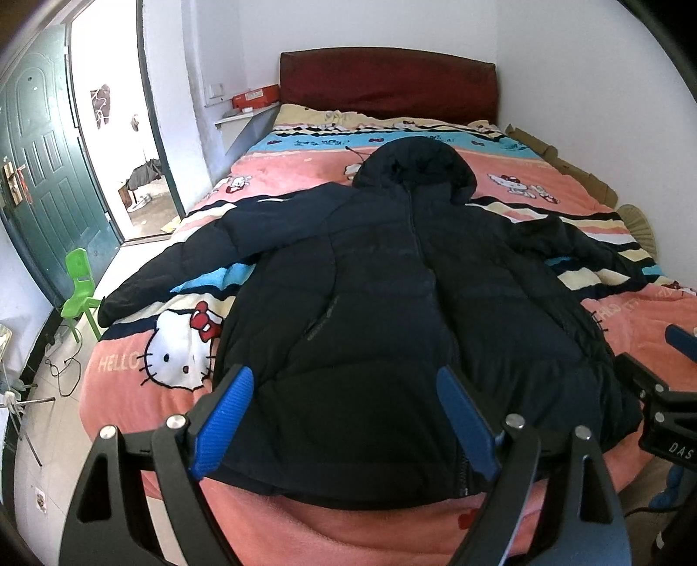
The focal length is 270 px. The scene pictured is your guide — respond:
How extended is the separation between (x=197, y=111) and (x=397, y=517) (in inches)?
62.08

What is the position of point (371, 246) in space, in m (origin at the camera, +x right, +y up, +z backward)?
(0.043, 0.073, -0.428)

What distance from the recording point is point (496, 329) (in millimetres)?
259

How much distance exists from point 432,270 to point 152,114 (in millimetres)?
1528

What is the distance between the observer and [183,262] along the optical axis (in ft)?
1.374

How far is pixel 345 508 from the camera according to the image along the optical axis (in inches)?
6.71

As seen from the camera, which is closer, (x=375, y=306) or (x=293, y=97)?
(x=375, y=306)

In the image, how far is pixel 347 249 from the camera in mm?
422

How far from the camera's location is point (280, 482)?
16.2 cm

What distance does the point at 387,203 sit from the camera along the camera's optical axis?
0.530 m

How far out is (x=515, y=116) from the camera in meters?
1.168

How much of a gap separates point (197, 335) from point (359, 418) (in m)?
0.248

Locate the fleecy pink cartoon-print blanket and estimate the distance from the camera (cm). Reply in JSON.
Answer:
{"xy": [131, 392], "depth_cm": 26.5}

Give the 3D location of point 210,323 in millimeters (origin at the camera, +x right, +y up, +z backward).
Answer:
(-187, -44, -339)

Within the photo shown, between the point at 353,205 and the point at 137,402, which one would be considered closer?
the point at 137,402

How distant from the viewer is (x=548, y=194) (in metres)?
0.723

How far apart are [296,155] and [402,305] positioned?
90.5 cm

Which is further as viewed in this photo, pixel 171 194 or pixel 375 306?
pixel 171 194
